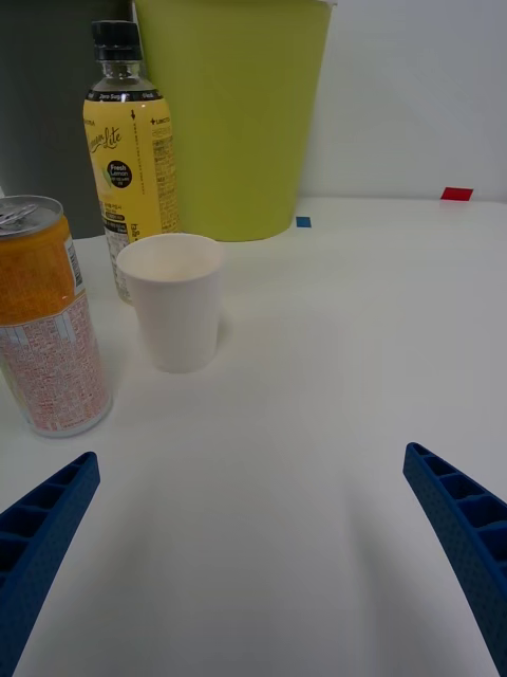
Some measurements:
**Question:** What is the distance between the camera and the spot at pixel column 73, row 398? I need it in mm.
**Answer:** 235 millimetres

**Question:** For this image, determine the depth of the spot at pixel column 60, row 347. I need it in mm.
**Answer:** 214 millimetres

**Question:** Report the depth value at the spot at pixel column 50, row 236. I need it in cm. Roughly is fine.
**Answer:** 19 centimetres

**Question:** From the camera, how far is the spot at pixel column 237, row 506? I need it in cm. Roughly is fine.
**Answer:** 22 centimetres

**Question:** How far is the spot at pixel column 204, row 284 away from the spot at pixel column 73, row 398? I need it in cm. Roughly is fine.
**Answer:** 10 centimetres

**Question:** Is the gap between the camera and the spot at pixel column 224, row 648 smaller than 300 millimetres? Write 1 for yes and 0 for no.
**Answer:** 1

